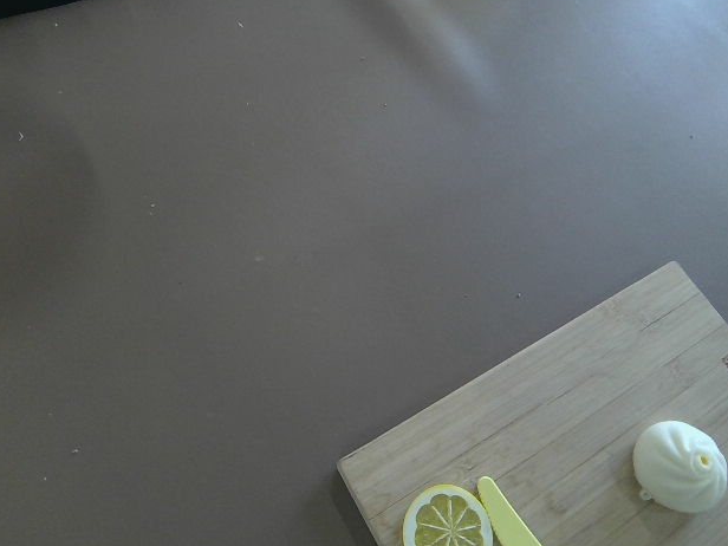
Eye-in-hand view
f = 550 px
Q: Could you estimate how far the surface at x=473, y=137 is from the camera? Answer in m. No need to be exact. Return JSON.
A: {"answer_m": 0.51}
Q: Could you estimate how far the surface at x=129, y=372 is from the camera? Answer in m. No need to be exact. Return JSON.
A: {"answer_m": 0.37}
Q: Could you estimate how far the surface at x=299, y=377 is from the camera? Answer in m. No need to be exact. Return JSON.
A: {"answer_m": 0.39}
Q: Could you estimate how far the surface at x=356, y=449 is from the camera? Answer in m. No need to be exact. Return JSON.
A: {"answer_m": 0.37}
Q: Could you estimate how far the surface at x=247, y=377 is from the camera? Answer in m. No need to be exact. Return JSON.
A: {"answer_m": 0.39}
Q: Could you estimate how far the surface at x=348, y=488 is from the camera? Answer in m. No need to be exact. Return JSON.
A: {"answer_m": 0.35}
